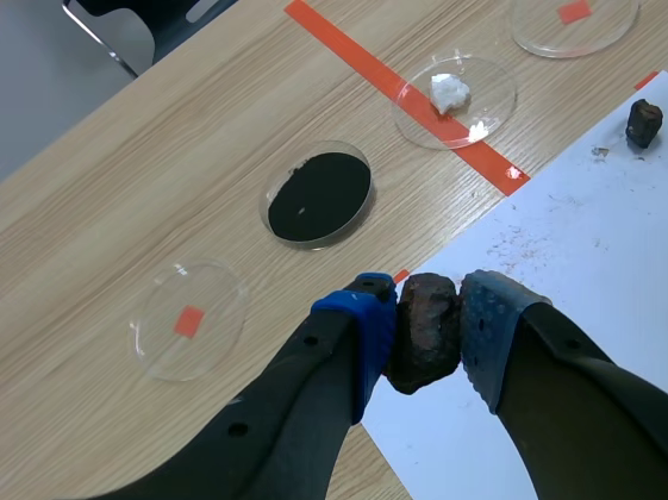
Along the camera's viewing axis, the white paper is 28 cm out.
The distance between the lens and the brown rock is 14 cm.
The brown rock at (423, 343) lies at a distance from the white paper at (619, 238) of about 19 cm.
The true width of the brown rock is 2 cm.
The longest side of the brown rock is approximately 4 cm.
